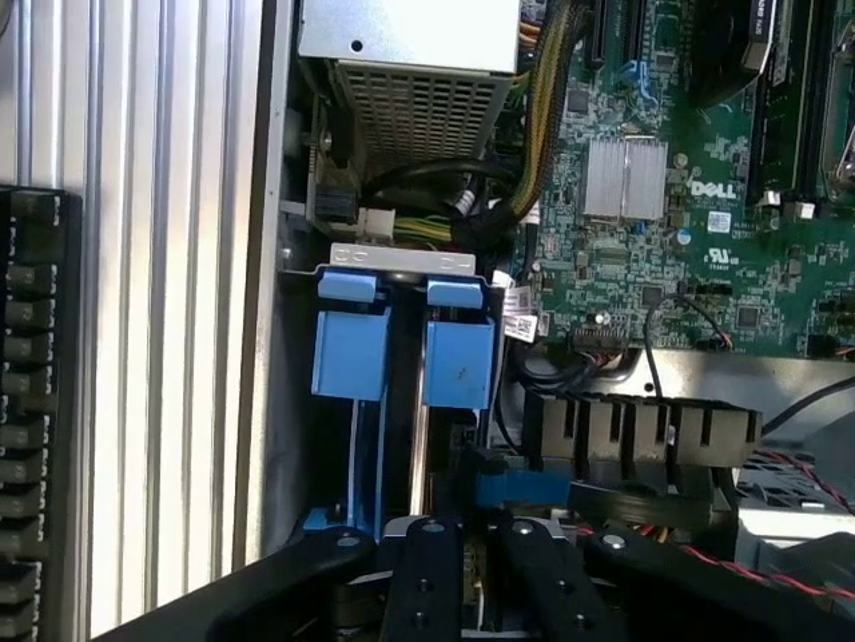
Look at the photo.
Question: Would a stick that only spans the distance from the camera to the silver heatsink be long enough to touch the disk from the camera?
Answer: yes

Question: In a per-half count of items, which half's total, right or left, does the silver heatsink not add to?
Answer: left

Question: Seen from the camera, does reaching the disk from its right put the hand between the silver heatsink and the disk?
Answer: yes

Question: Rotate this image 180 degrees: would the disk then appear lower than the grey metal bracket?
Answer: no

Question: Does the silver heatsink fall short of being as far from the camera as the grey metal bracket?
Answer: no

